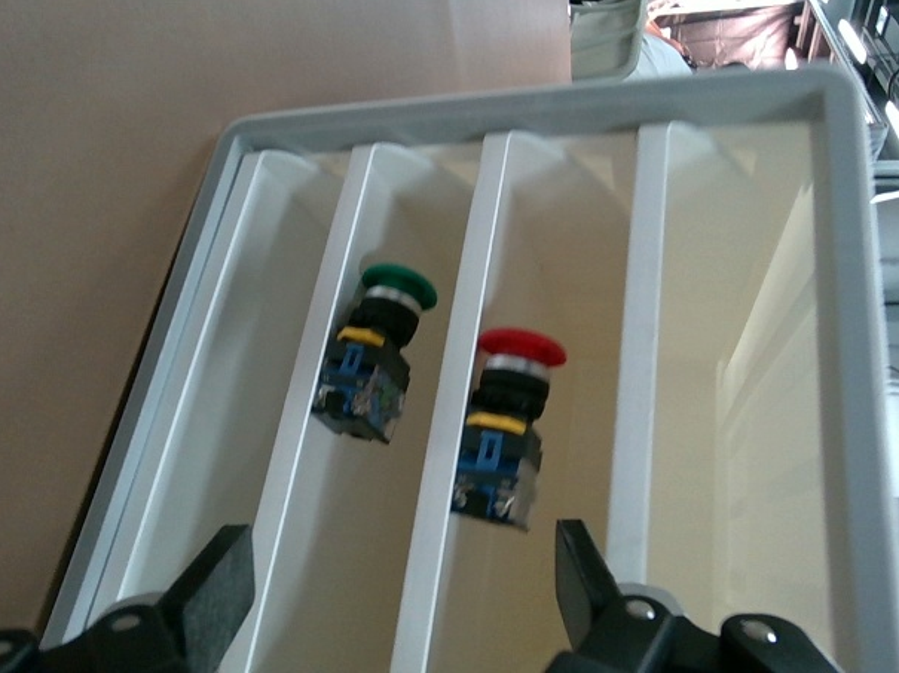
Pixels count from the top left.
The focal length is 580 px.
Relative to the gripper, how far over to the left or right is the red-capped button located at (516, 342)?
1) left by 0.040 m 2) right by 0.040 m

2

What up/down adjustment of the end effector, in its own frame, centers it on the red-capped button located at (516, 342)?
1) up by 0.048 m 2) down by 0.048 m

1

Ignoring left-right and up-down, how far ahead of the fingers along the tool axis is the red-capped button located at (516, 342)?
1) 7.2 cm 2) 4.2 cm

1

